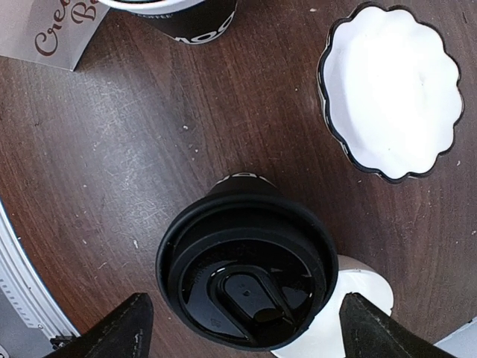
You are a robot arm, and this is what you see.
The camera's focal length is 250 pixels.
Q: Estimate the distance from the camera to the scalloped white bowl at <393, 104>. No need to be exact.
A: Around 191 millimeters
Q: Do you need to move left to be aligned with the scalloped white bowl at <393, 104>?
A: No
